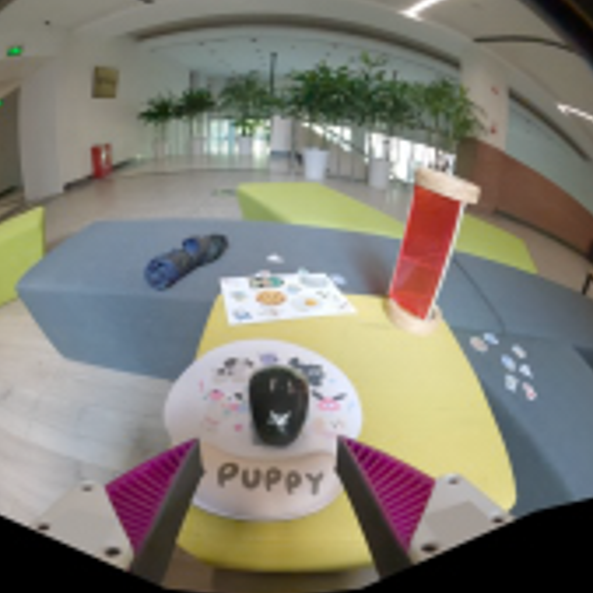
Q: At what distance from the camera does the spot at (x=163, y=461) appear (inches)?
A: Roughly 4.4in.
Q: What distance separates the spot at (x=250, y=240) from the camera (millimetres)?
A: It's 845mm away.
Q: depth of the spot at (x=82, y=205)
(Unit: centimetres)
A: 269.8cm.
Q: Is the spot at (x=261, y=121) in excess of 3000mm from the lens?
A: yes
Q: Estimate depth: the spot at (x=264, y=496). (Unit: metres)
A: Its depth is about 0.222m.
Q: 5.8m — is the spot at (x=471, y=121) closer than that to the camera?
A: yes
